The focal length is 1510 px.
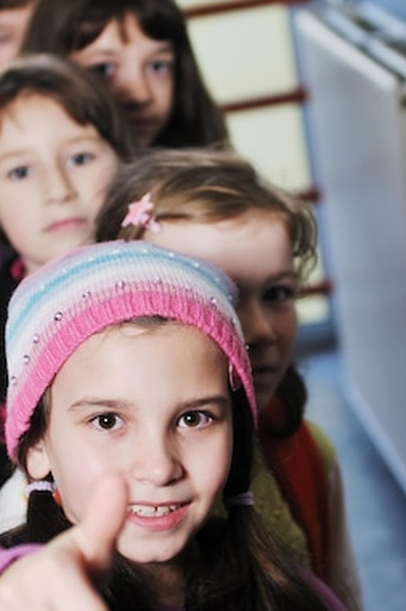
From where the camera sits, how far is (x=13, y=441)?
1.13 m

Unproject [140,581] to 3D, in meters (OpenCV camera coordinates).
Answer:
(-0.05, 0.20, 1.12)

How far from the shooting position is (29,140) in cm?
181

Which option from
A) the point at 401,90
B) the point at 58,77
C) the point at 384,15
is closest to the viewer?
the point at 58,77

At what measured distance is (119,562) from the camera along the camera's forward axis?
3.61ft

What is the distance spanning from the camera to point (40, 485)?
45.4 inches

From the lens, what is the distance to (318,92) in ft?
11.8

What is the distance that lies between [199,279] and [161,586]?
238 mm

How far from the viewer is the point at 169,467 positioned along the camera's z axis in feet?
3.32

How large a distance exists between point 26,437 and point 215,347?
169mm

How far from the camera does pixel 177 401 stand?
3.39 feet

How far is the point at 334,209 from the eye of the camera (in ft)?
11.9

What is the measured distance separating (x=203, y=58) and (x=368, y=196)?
1.16 metres

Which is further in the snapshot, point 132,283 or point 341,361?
point 341,361

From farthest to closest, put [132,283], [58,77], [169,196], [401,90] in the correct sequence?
[401,90], [58,77], [169,196], [132,283]

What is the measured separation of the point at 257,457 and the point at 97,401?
351 mm

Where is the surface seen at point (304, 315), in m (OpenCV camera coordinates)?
(0.30, 0.03, 4.48)

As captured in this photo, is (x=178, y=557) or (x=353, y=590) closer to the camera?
(x=178, y=557)

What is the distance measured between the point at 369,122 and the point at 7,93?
4.28 feet

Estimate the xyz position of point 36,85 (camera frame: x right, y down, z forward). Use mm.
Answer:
(-206, -271, 1862)

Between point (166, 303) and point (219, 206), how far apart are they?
459 mm

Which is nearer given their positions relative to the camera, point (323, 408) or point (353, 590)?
point (353, 590)

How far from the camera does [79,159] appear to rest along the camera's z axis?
1821mm
